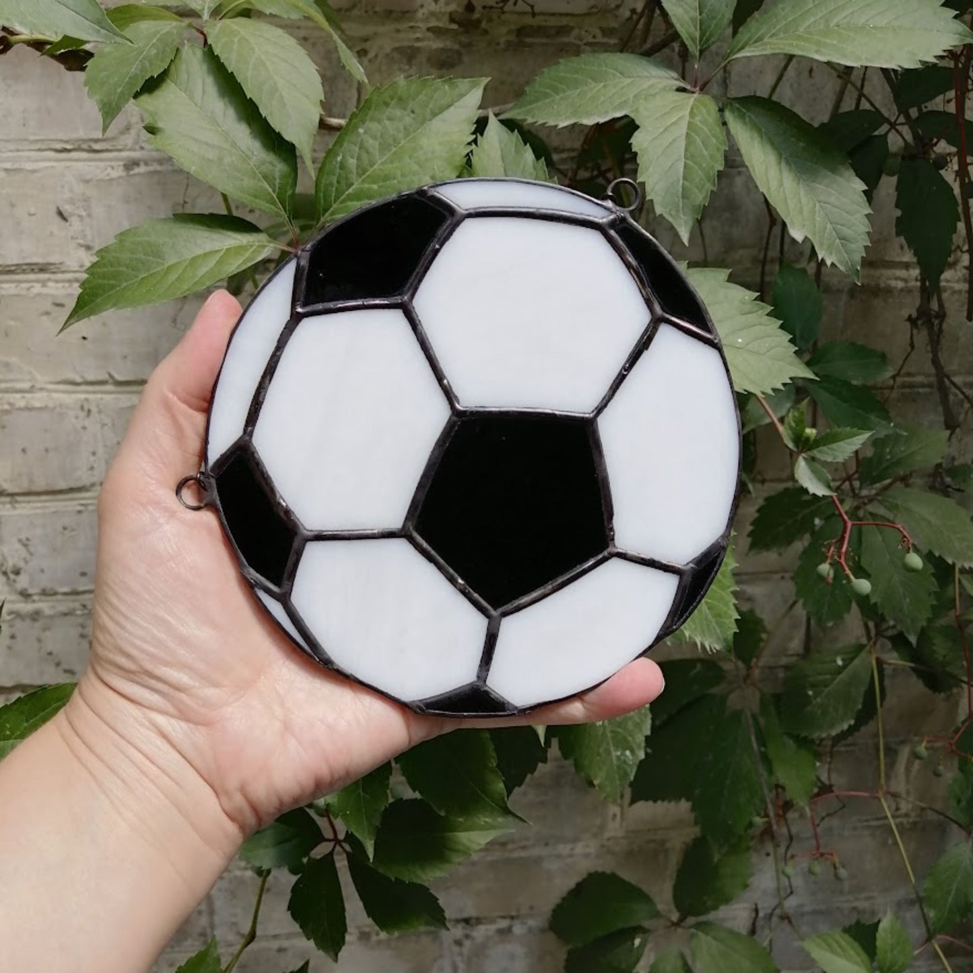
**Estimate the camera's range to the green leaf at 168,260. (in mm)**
374

